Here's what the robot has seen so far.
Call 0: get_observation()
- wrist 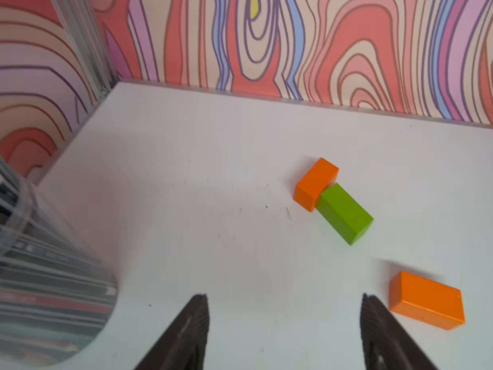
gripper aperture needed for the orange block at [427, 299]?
Roughly 3.9 cm
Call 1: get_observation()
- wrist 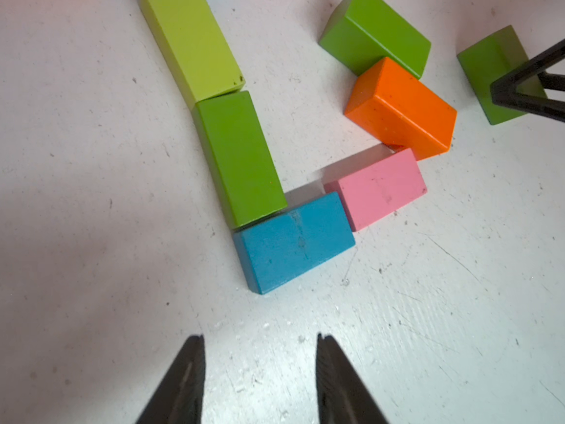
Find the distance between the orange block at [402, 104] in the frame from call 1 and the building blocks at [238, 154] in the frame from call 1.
Roughly 10.0 cm
